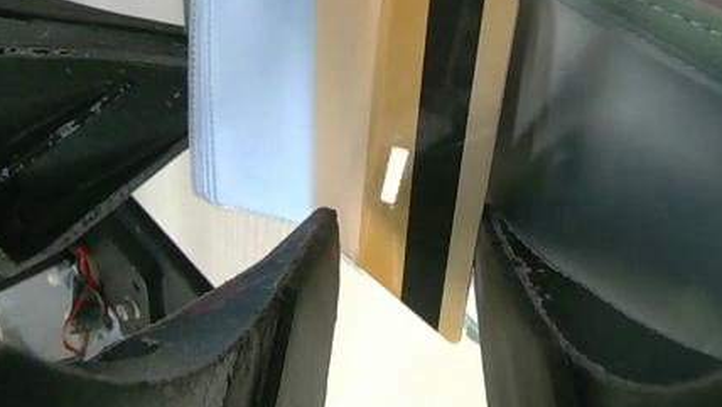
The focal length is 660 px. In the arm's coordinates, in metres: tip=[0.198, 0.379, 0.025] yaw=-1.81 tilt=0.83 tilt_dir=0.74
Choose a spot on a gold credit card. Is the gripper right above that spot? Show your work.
Gold credit card: pixel (409, 159)
Where the gripper would land: (408, 220)
Offset right in the image ≈ 0.000 m
Offset up in the image ≈ 0.016 m
Image right, in the arm's axes = (cos(yaw), sin(yaw)) = (cos(-1.81), sin(-1.81)) = (-0.237, -0.972)
Image up, in the arm's axes = (-sin(yaw), cos(yaw)) = (0.972, -0.237)
Move = offset right × image right + offset up × image up = 0.000 × (-0.237, -0.972) + 0.016 × (0.972, -0.237) = (0.016, -0.004) m
New position = tip + move = (0.198, 0.379) + (0.016, -0.004) = (0.214, 0.375) m
Length of the move = √(0.016² + (-0.004)²) = 0.016 m
Lined up (within 0.02 m)? 0.016 < 0.02, so yes
